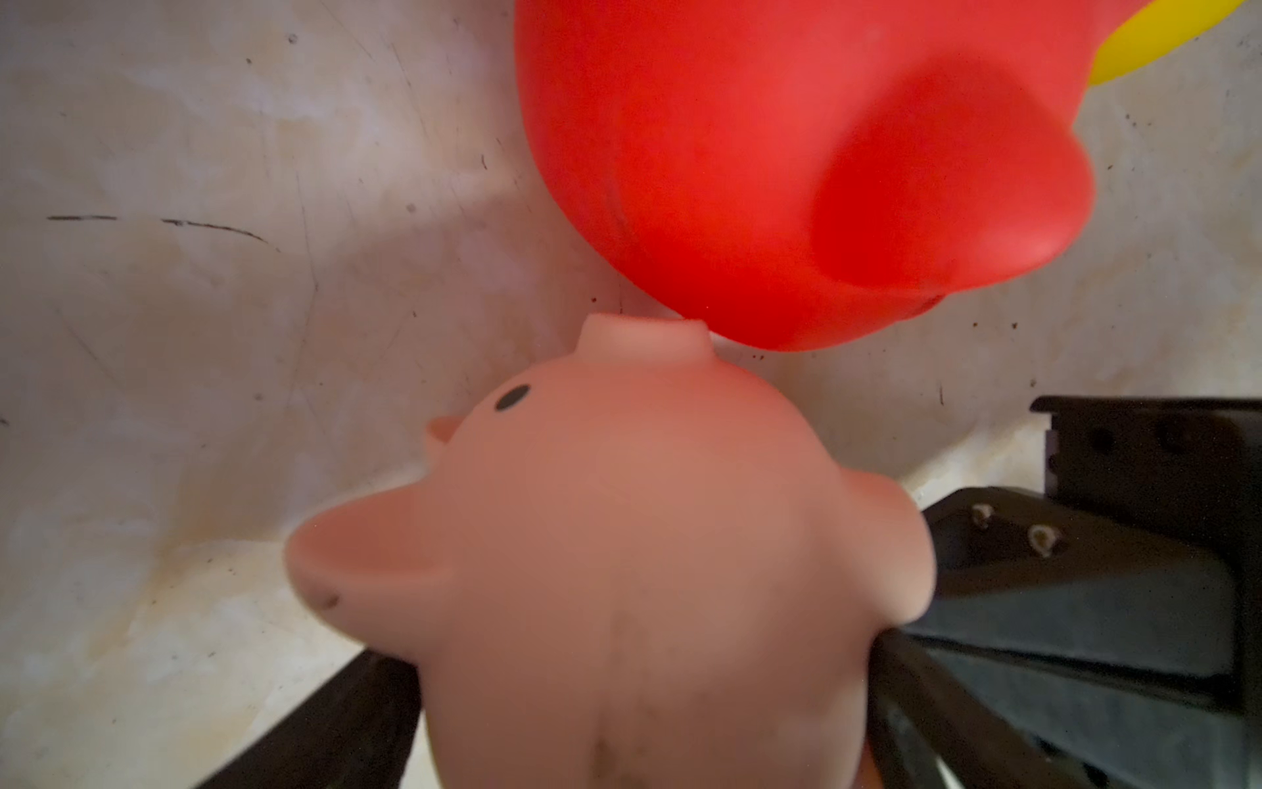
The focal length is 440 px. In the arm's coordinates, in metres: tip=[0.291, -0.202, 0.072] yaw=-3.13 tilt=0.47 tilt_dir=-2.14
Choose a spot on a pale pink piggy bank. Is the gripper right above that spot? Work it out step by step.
Pale pink piggy bank: at (637, 579)
Spot straight below the gripper: (637, 641)
Gap right in the picture: about -0.008 m
Gap up in the picture: about 0.027 m
Picture right, in the arm's axes = (cos(yaw), sin(yaw)) = (cos(-3.13), sin(-3.13)) = (-1.000, -0.012)
Picture up, in the arm's axes = (-sin(yaw), cos(yaw)) = (0.012, -1.000)
Move = gap right * picture right + gap up * picture up = -0.008 * (-1.000, -0.012) + 0.027 * (0.012, -1.000) = (0.008, -0.027) m
Goal = tip + move = (0.291, -0.202) + (0.008, -0.027) = (0.299, -0.229) m
Length of the move = sqrt(0.008^2 + (-0.027)^2) = 0.028 m
Lined up (within 0.02 m)? 0.028 >= 0.02, so no
